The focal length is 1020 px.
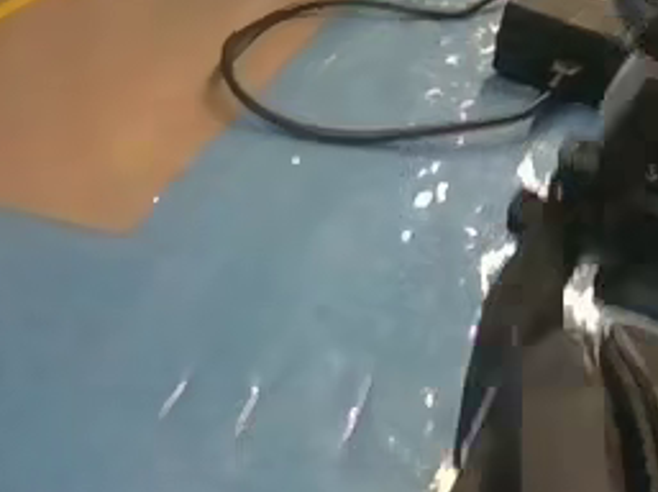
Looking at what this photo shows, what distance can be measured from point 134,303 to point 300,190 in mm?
113

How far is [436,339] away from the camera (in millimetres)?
392

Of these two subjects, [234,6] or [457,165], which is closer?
[457,165]

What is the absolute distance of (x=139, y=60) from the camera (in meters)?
0.58

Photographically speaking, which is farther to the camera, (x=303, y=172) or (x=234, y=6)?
(x=234, y=6)

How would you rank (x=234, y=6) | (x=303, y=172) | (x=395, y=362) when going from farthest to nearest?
(x=234, y=6) > (x=303, y=172) > (x=395, y=362)

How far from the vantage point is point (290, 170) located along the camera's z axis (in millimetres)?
489

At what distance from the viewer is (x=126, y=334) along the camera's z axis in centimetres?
37.5

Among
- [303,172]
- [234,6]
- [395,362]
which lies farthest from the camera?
[234,6]

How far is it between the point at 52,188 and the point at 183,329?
0.371ft

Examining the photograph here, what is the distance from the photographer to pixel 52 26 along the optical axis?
602 millimetres

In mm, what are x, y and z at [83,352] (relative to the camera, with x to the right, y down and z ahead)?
(-84, 37, 365)

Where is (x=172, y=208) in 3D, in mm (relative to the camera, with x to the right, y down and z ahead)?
(-65, -16, 450)

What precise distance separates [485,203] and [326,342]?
14.0 centimetres

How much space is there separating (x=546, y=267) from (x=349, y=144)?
0.30 metres

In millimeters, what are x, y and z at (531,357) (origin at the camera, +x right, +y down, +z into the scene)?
(18, 10, 85)

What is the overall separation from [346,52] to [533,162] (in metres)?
0.15

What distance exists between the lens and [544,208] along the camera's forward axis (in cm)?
23.4

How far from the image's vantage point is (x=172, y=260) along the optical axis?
41.8cm

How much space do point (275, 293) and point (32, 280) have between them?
9.1 cm

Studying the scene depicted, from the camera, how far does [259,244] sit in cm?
43.4

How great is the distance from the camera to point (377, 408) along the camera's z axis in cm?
35.4
